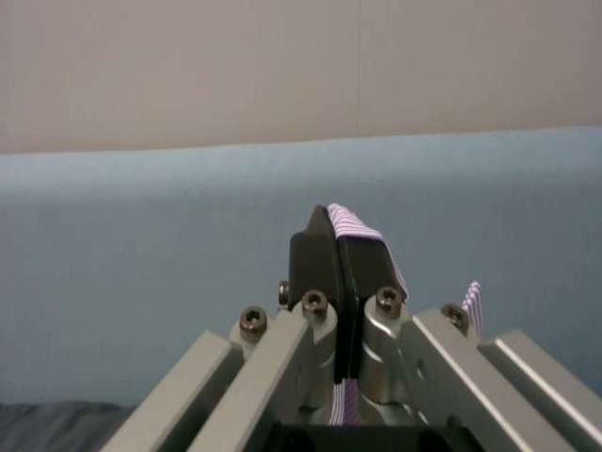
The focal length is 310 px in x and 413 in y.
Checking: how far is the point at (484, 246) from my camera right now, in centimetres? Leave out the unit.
47.0
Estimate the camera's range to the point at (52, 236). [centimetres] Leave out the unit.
51.7
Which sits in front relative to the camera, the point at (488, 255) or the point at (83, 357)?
point at (488, 255)
